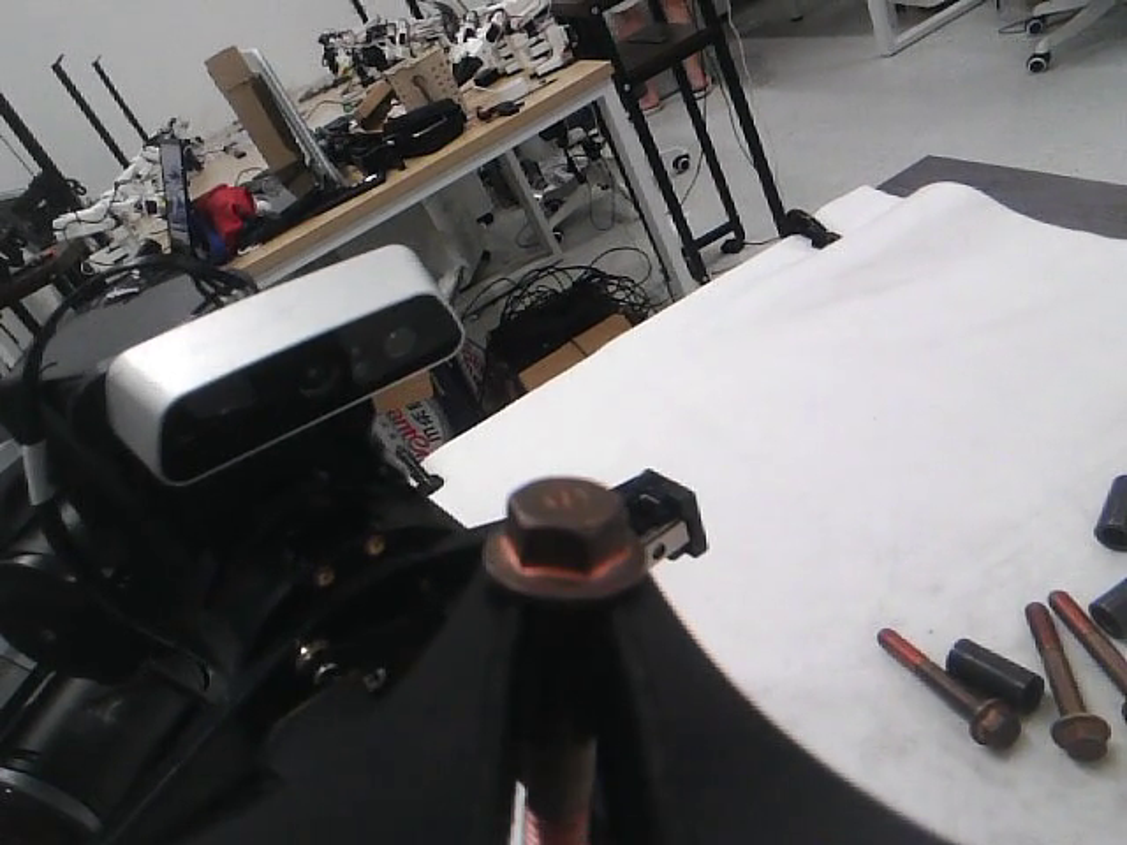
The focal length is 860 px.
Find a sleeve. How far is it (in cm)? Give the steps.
Pixel: (995, 673)
Opposite edges: (984, 694), (1004, 657)
Apparent size = sqrt((1004 - 984)^2 + (694 - 657)^2) = 42 px
Physical size: about 1.8 cm
Distance = focal length * physical size / apparent size = 860 * 1.8 / 42 = 36.9 cm
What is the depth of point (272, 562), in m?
0.20
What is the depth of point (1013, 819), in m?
0.32
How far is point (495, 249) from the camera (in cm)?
350.9
